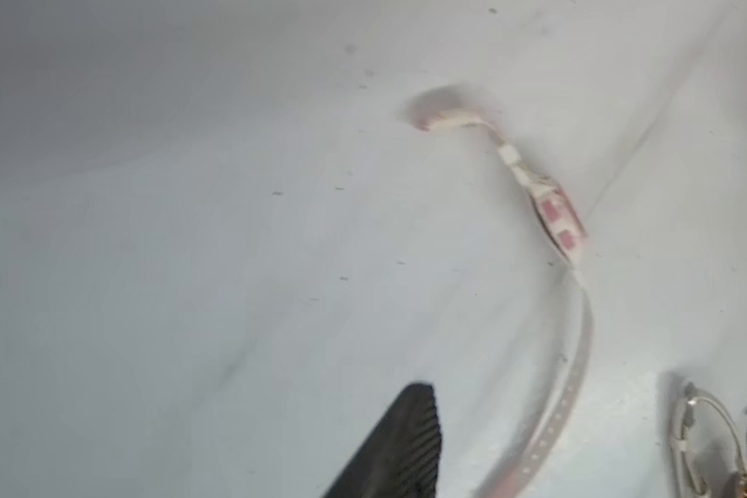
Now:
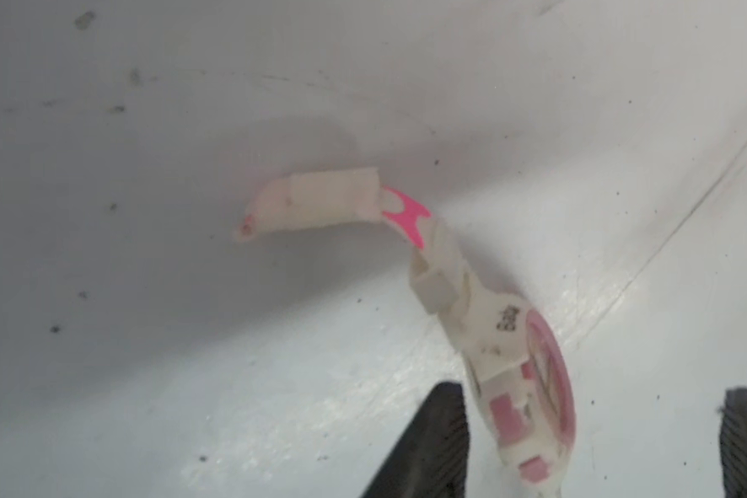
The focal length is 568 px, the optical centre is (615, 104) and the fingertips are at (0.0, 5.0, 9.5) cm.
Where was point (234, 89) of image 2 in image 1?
[403, 75]
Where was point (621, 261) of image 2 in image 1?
[604, 169]
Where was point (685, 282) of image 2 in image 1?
[644, 184]
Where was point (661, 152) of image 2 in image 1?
[616, 108]
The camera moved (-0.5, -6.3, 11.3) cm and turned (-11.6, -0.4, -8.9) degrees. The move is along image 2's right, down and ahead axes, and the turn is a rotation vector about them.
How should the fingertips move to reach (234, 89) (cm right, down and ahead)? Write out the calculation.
Match in image 1: (403, 75)
Lens distortion: small
With the camera's turn undone = (403, 75) rotated by (11.6, 0.4, 8.9) degrees = (416, -76)
Parallax in x = 416 − 234 = 182 px
Pixels from centre = 416 − 615 = -199 px
Depth = (focal length × move right − pixels from centre × move ahead) / parallax = (568 × (-0.5) − (-199) × 11.3) / 182 = (-284 − (-2248.7)) / 182 = 1964.7 / 182 = 10.8 cm
Right of the camera = (x − centre x) × depth / focal length = (234 − 615) × 10.8 / 568 = -7.2 cm
Down from the camera = (y − centre y) × depth / focal length = (89 − 104) × 10.8 / 568 = -0.3 cm
Offset = (right, down, depth) − fingertips = (-7.2, -0.3, 10.8) − (0.0, 5.0, 9.5) = (-7.2, -5.3, 1.3) cm
Between the fingers? no
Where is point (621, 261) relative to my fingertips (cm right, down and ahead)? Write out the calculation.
Match in image 1: (604, 169)
Lens distortion: small
With the camera's turn undone = (604, 169) rotated by (11.6, 0.4, 8.9) degrees = (607, 52)
Parallax in y = 52 − 261 = -209 px
Pixels from centre = 52 − 104 = -52 px
Depth = (focal length × move down − pixels from centre × move ahead) / parallax = (568 × (-6.3) − (-52) × 11.3) / (-209) = (-3578.4 − (-587.6)) / (-209) = -2990.8 / (-209) = 14.3 cm
Right of the camera ≈ 0.2 cm
Down from the camera ≈ 3.7 cm
Offset = (right, down, depth) − fingertips = (0.2, 3.7, 14.3) − (0.0, 5.0, 9.5) = (0.2, -1.3, 4.8) cm
Between the fingers? no
